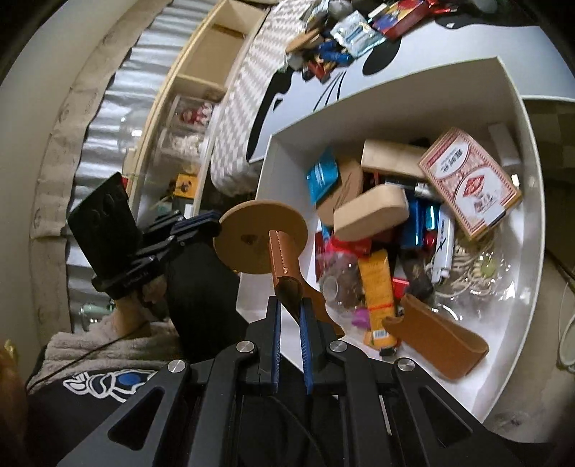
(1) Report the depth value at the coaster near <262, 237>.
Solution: 22.2 cm
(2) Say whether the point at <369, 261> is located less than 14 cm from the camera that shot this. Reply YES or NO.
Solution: NO
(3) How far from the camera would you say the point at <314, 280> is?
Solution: 33.8 cm
